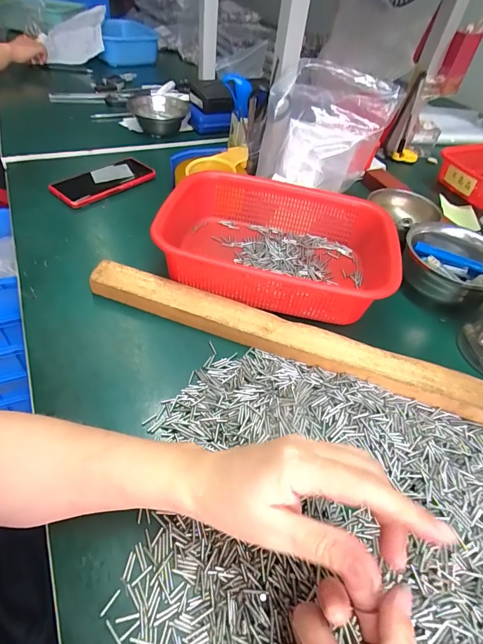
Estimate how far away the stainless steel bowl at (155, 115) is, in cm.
76.8
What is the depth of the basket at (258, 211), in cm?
47.0
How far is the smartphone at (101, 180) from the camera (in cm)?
61.7
